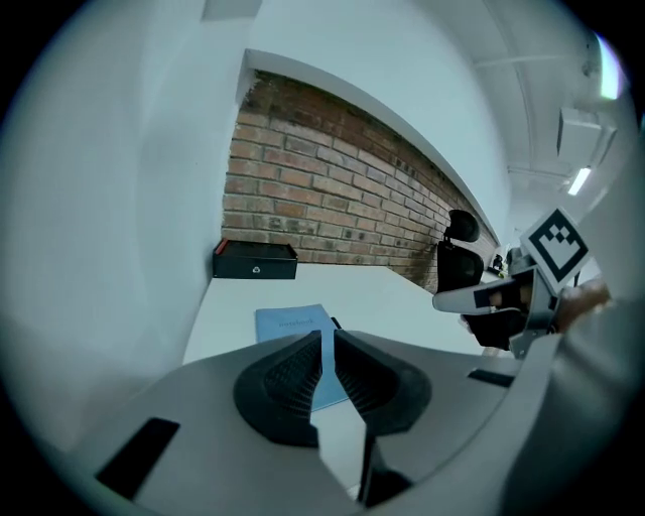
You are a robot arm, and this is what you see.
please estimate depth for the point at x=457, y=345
About 29.1 cm.
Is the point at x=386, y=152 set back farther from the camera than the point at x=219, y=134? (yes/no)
Yes.
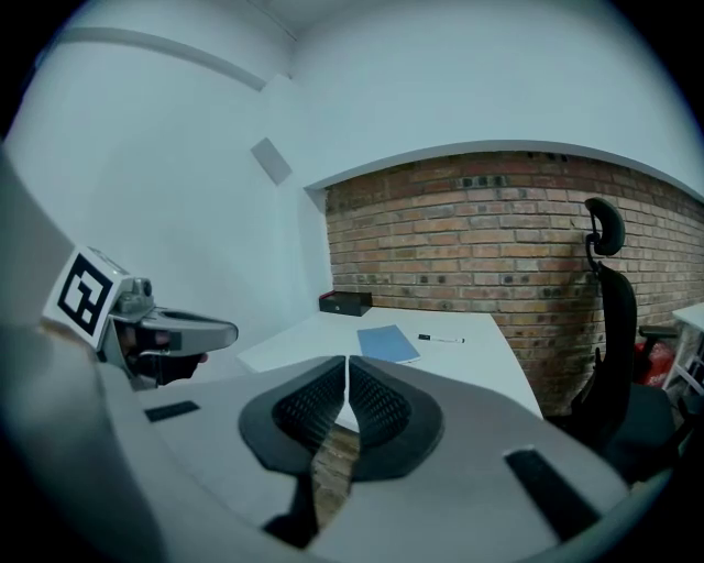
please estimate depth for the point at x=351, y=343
About 52.7 cm.
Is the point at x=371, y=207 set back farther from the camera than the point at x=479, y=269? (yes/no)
Yes.
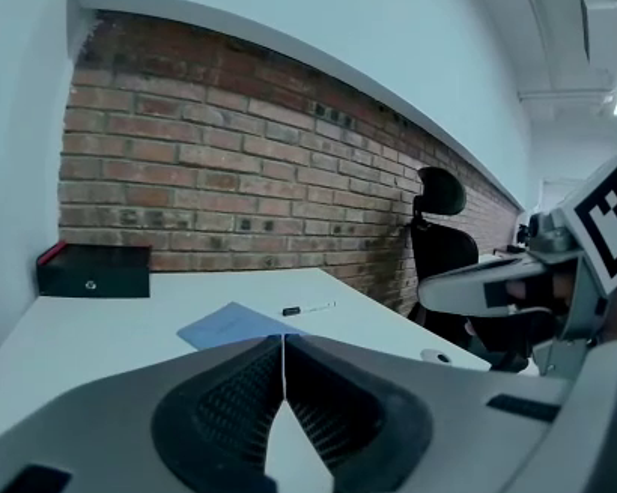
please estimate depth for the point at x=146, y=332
About 31.8 cm.
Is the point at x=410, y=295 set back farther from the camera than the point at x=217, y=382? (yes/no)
Yes.
